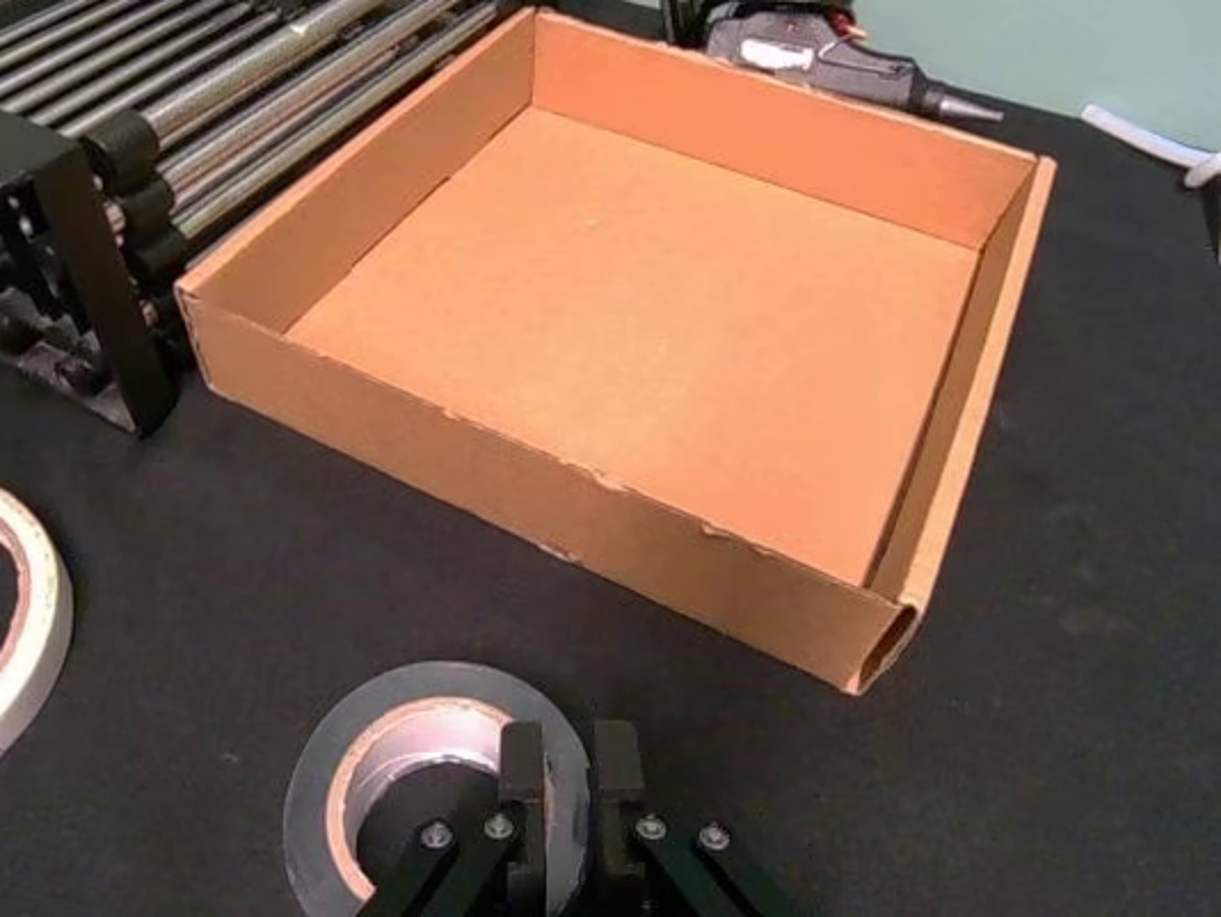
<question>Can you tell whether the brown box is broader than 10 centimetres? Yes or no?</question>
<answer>yes</answer>
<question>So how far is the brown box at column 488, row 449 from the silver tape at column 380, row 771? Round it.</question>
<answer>8 centimetres</answer>
